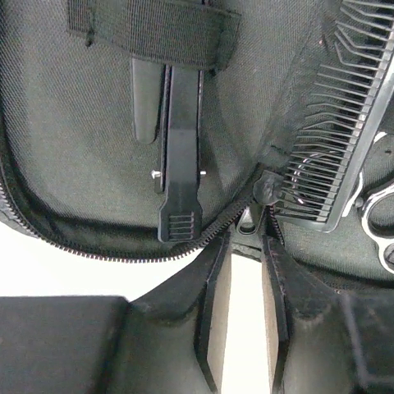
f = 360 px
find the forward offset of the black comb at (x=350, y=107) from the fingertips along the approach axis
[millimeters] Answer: 15
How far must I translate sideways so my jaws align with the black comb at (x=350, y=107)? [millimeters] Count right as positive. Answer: 36
